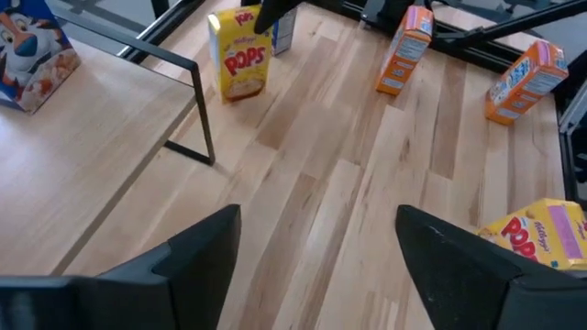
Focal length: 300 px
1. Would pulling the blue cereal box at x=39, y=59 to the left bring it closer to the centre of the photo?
no
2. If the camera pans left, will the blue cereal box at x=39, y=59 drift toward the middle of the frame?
yes
